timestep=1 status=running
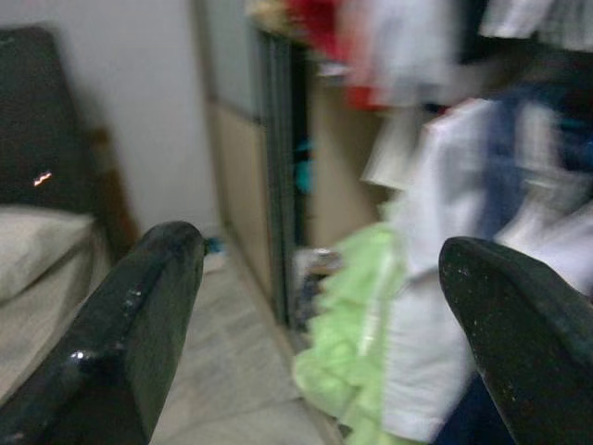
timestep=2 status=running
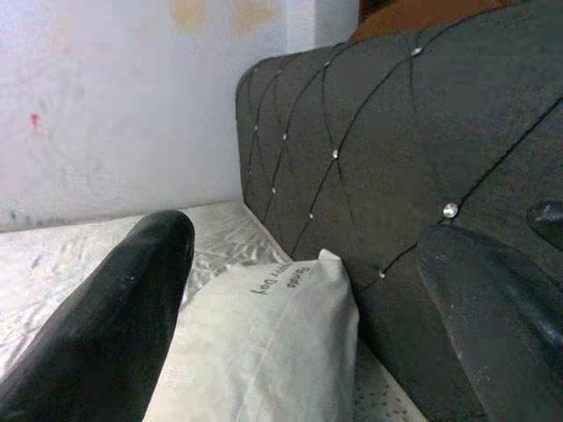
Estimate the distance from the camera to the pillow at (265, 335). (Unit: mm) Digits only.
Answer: 483
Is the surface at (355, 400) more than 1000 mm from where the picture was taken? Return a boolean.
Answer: false
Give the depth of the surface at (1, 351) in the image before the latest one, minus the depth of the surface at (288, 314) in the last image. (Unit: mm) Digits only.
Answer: 167
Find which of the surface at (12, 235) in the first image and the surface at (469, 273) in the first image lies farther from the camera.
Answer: surface at (12, 235) in the first image
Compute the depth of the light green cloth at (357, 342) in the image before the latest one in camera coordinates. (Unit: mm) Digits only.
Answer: 749
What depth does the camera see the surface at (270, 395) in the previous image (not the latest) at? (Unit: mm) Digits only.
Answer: 1024
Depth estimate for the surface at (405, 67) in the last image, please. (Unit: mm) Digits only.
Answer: 509
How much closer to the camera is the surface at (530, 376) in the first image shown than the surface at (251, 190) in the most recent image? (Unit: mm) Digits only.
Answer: 1238
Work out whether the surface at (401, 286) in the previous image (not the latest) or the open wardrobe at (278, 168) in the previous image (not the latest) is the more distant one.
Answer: open wardrobe at (278, 168) in the previous image (not the latest)
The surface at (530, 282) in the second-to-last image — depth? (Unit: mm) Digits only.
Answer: 70
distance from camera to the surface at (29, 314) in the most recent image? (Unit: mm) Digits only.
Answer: 803
